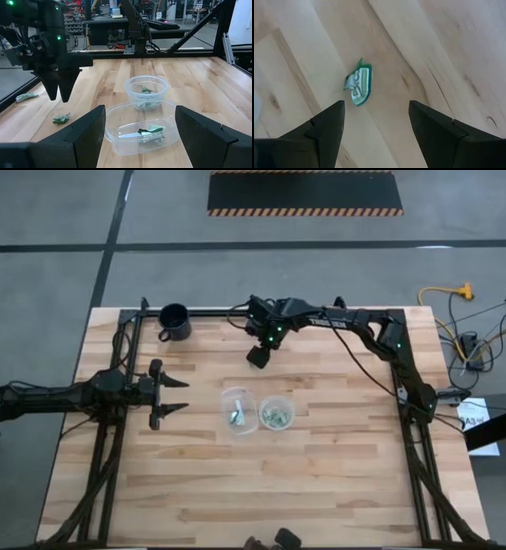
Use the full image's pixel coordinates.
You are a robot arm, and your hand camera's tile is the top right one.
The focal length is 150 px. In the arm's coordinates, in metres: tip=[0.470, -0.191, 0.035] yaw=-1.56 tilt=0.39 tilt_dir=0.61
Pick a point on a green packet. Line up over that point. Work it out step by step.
Green packet: at (359, 87)
Going straight down, the gripper lands at: (386, 100)
Error right in the picture ≈ -0.023 m
Error up in the picture ≈ 0.013 m
Picture right, in the arm's axes = (cos(yaw), sin(yaw)) = (cos(-1.56), sin(-1.56)) = (0.011, -1.000)
Picture up, in the arm's axes = (-sin(yaw), cos(yaw)) = (1.000, 0.011)
Move = error right × picture right + error up × picture up = -0.023 × (0.011, -1.000) + 0.013 × (1.000, 0.011) = (0.013, 0.023) m
New position = tip + move = (0.470, -0.191) + (0.013, 0.023) = (0.483, -0.168) m
Length of the move = √(0.013² + 0.023²) = 0.026 m
Already lined up (within 0.02 m)? 0.026 ≥ 0.02, so no
